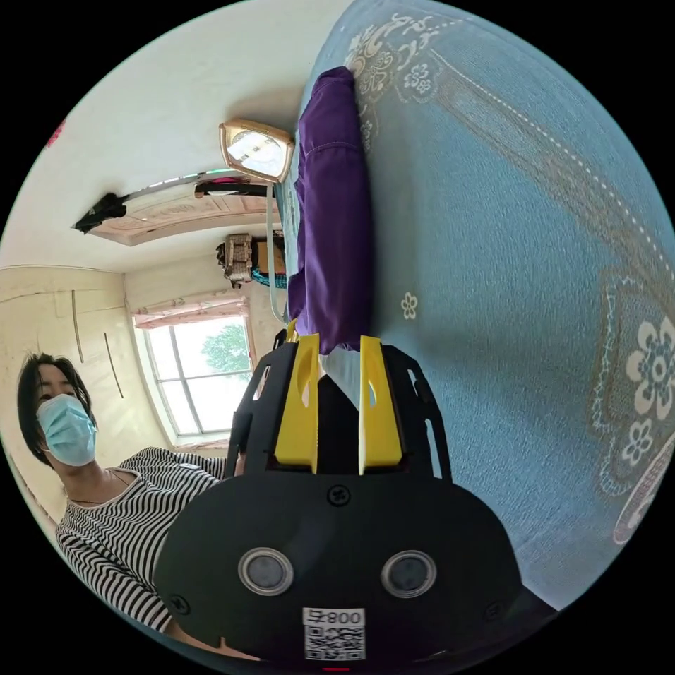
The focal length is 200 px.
distance camera the point at (165,371)
A: 710.5 centimeters
B: 427.6 centimeters
C: 154.9 centimeters
D: 257.3 centimeters
D
If I'm looking through this camera, how far away is the point at (260,224)?
A: 83.3 centimeters
B: 20.9 centimeters
C: 41.7 centimeters
D: 166.2 centimeters
D
Is the point at (382,310) in excess of 10 centimeters from the lens?
A: No
B: Yes
B
How far back from the lens is the point at (504,319)?
A: 12.5 centimeters
B: 4.3 centimeters
C: 7.3 centimeters
D: 21.2 centimeters
C
What distance separates the point at (260,224) from the point at (195,207)?
A: 65.6 centimeters
B: 119.1 centimeters
C: 216.2 centimeters
D: 392.4 centimeters
A
Seen from the camera, which is farther off, the point at (203,311) or the point at (195,207)?
A: the point at (203,311)
B: the point at (195,207)
A
In this image, is the point at (371,248) over 30 centimeters away from the camera?
A: Yes
B: No
B
Between the point at (371,248) and the point at (165,371), how far is it?
A: 96.0 centimeters
B: 48.0 centimeters
C: 384.9 centimeters
D: 192.3 centimeters
C
